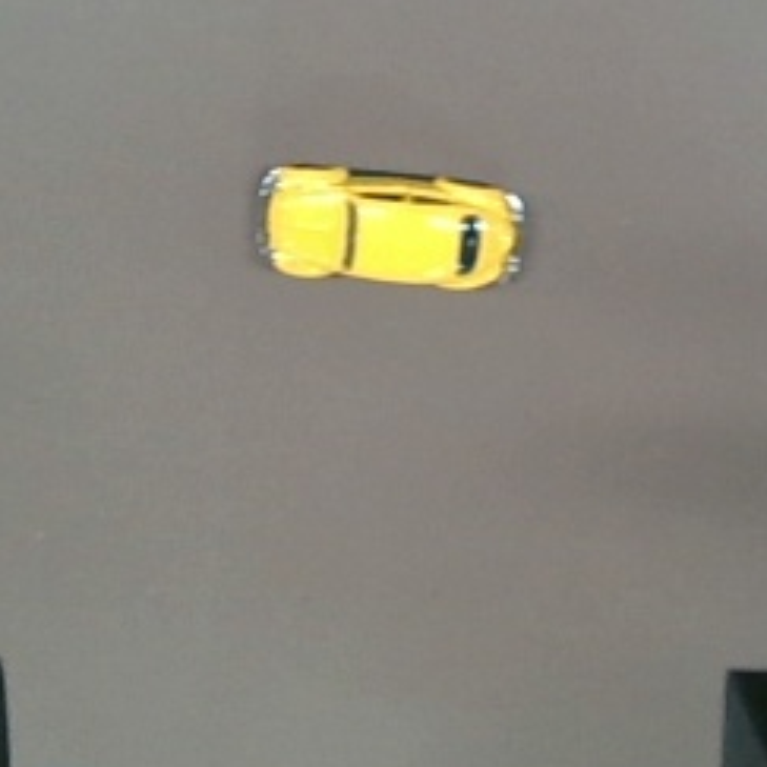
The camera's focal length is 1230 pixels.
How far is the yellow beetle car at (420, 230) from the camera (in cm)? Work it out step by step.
Actual span ≈ 11.3 cm
Opposite edges: (256, 216), (523, 239)
Apparent span = √((523 - 256)² + (239 - 216)²) = 268 px
Depth = focal length · actual span / apparent span = 1230 · 11.3 / 268 = 51.9 cm
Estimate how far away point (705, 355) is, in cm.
54.5
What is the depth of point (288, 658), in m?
0.581
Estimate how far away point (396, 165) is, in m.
0.525
